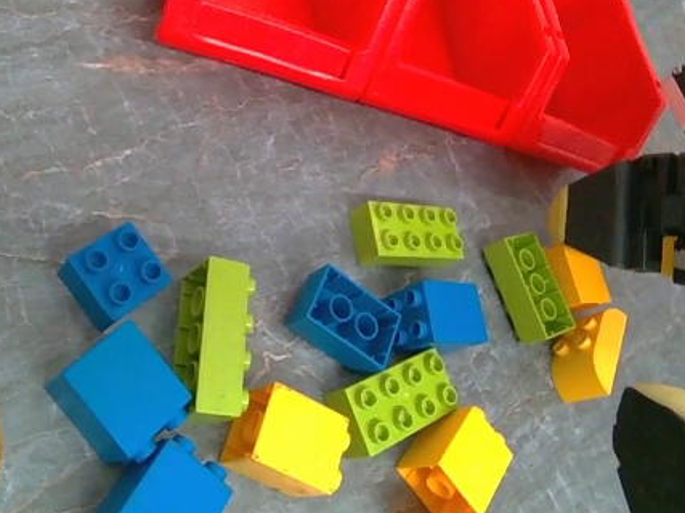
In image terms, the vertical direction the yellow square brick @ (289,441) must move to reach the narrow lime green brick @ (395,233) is up.
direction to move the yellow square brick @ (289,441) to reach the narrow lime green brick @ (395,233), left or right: right
